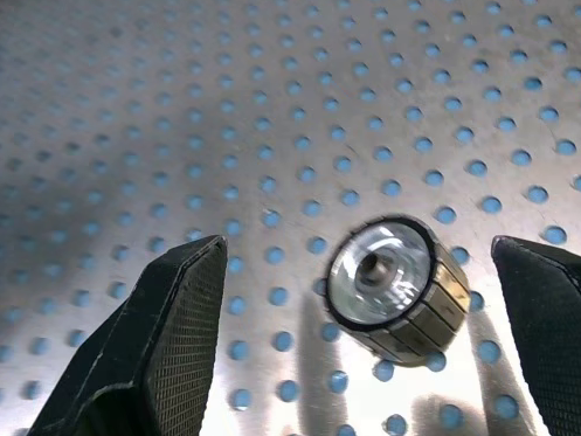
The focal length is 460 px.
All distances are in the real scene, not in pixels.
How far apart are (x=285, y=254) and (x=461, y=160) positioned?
72 millimetres

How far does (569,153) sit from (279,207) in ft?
0.343

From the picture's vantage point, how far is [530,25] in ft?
0.608

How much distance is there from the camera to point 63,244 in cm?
19.7

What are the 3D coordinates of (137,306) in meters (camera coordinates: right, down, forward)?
(-0.023, 0.014, 0.071)

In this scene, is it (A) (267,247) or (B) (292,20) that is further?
(B) (292,20)

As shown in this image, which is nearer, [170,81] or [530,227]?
[530,227]

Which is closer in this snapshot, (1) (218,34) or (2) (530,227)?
(2) (530,227)

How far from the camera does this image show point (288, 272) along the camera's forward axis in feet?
0.536

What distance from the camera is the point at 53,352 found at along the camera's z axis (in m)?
0.173

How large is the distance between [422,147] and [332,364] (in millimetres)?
86

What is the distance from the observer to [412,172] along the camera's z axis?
0.169 meters

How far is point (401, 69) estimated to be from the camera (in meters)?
0.192

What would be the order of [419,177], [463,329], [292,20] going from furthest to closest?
[292,20] → [419,177] → [463,329]

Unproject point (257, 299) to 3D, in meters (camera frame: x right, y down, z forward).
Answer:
(-0.011, 0.028, 0.162)

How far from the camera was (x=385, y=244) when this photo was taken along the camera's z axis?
12.5 cm

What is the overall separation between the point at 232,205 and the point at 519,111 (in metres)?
0.115

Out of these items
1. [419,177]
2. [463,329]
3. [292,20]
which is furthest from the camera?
[292,20]

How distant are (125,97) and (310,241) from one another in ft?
0.427

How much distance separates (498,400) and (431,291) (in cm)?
4.1

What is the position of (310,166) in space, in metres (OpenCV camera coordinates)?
(0.008, -0.020, 0.182)

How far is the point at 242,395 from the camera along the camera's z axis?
0.148 metres

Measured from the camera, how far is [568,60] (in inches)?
6.78
